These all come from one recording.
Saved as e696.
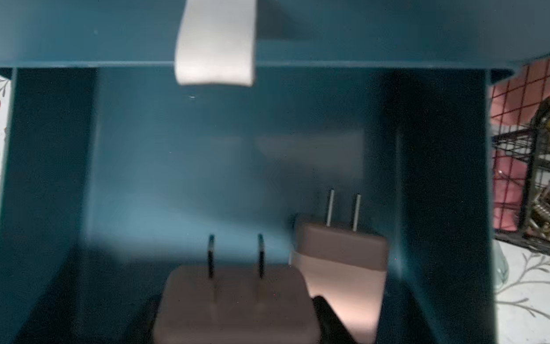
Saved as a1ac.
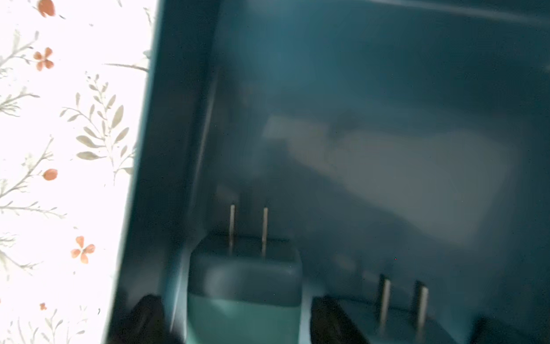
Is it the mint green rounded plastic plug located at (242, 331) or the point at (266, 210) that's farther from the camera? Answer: the point at (266, 210)
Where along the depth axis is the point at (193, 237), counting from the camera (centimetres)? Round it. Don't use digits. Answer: thirteen centimetres
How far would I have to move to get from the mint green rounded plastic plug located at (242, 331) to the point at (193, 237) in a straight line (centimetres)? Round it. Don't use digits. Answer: four centimetres
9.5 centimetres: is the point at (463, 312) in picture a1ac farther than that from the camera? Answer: yes
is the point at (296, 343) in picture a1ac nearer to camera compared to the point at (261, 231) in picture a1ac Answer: yes
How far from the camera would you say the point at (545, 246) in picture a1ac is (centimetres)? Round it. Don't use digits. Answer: thirteen centimetres
